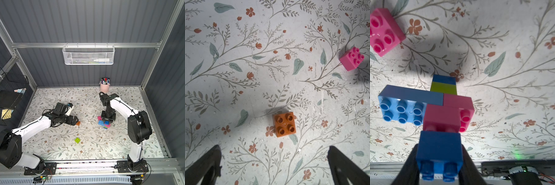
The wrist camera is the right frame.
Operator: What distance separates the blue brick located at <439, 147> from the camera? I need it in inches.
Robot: 2.9 in.
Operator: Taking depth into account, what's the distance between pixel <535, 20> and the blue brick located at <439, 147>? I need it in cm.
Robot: roughly 14.7 cm
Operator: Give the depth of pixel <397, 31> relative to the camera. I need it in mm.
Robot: Looks like 95 mm.
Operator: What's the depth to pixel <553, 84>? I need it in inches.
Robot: Its depth is about 6.9 in.
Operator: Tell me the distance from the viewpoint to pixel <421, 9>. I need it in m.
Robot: Roughly 0.099 m from the viewpoint.
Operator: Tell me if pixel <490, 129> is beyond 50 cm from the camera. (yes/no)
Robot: no
